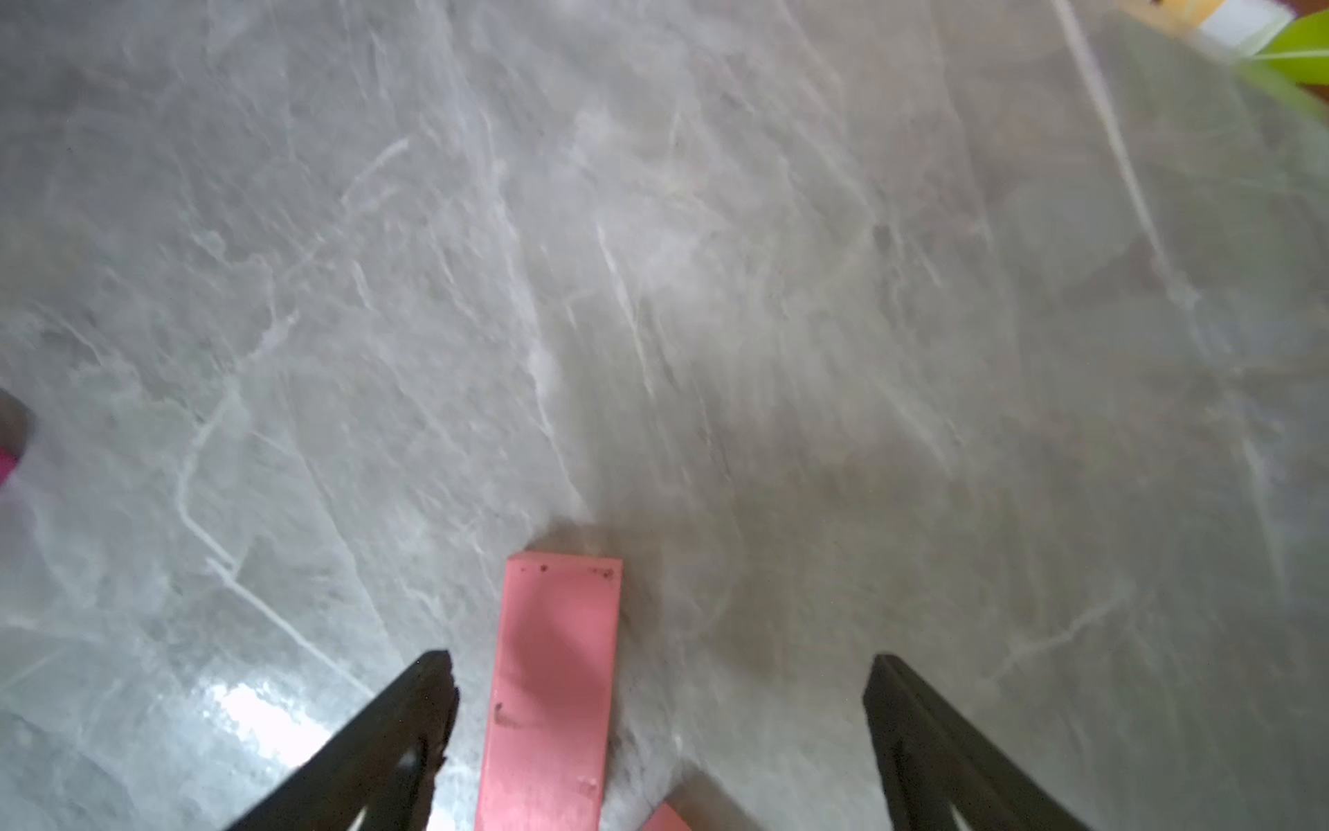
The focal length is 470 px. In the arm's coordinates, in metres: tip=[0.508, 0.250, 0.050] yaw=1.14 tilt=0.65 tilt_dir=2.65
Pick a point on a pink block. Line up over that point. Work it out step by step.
Pink block: pixel (554, 691)
Going straight down, the gripper lands at: (657, 637)
Error right in the picture ≈ -0.025 m
Error up in the picture ≈ -0.008 m
Picture right, in the arm's axes = (cos(yaw), sin(yaw)) = (cos(1.14), sin(1.14)) = (0.418, 0.909)
Picture up, in the arm's axes = (-sin(yaw), cos(yaw)) = (-0.909, 0.418)
Move = error right × picture right + error up × picture up = -0.025 × (0.418, 0.909) + (-0.008) × (-0.909, 0.418) = (-0.003, -0.026) m
Goal = tip + move = (0.508, 0.250) + (-0.003, -0.026) = (0.505, 0.224) m
Distance to move = √((-0.003)² + (-0.026)²) = 0.026 m
Lined up already (within 0.02 m)? 0.026 ≥ 0.02, so no
